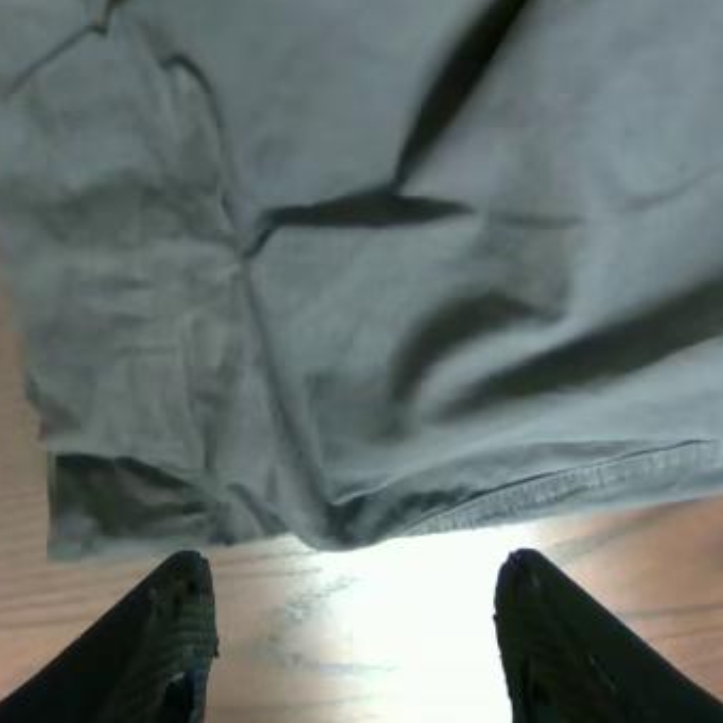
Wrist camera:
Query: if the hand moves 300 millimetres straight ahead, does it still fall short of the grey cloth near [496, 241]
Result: No
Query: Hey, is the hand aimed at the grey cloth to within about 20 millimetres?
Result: No
